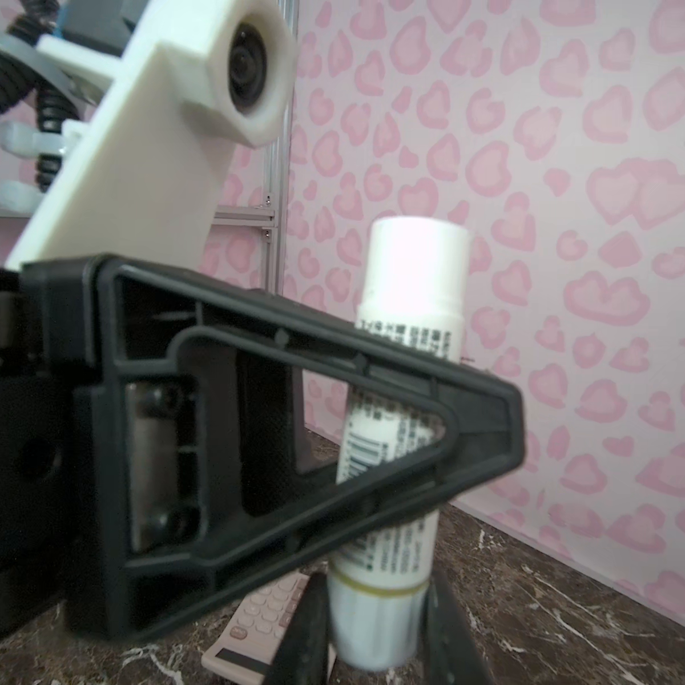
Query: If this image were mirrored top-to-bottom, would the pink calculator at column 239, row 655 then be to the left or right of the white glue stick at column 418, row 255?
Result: left
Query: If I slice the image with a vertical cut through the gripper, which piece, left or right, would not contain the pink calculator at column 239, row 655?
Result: right
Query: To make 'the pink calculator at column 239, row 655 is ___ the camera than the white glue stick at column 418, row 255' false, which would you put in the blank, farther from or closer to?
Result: closer to
